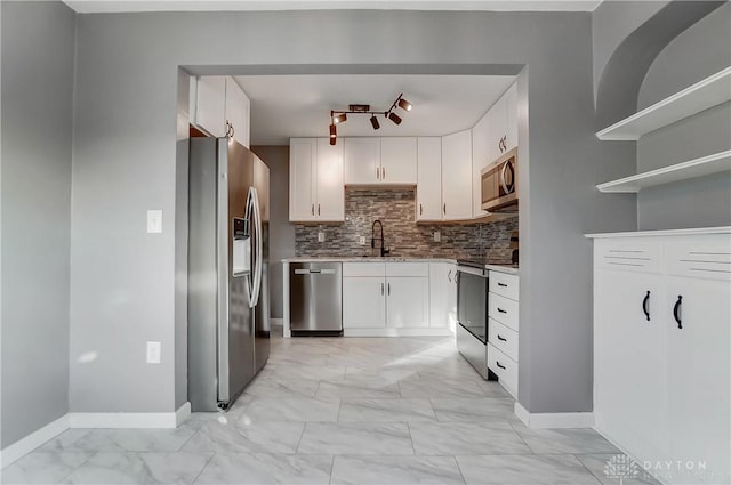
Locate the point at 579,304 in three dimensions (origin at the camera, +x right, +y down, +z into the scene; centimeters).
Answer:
(120, 35, 225)

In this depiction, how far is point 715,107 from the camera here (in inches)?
71.1

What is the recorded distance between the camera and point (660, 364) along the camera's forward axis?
1694 millimetres

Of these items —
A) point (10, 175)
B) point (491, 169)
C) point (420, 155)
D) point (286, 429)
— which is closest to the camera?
point (10, 175)

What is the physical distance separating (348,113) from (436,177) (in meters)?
1.40

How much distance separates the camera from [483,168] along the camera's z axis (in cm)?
404

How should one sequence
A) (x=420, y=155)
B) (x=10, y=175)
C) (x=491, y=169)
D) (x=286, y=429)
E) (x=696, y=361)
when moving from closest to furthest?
(x=696, y=361) < (x=10, y=175) < (x=286, y=429) < (x=491, y=169) < (x=420, y=155)

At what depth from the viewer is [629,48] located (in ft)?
6.93

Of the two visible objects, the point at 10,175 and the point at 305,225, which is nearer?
the point at 10,175

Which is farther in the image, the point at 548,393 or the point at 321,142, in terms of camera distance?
the point at 321,142

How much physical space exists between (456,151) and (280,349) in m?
2.96

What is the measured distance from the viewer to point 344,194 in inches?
194

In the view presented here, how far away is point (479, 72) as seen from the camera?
2.42m

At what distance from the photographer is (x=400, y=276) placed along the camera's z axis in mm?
4633

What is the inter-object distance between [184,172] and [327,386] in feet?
5.79

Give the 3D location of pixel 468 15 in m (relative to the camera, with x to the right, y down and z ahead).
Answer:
(0.59, -1.30, 2.29)

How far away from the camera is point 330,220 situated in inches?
194

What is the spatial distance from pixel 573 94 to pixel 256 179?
2166mm

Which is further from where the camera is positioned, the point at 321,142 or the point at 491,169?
the point at 321,142

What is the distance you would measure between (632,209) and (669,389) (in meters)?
1.05

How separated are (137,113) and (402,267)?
3086 mm

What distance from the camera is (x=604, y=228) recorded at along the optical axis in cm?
227

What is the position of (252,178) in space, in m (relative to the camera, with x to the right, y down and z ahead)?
(-0.82, -0.47, 2.93)
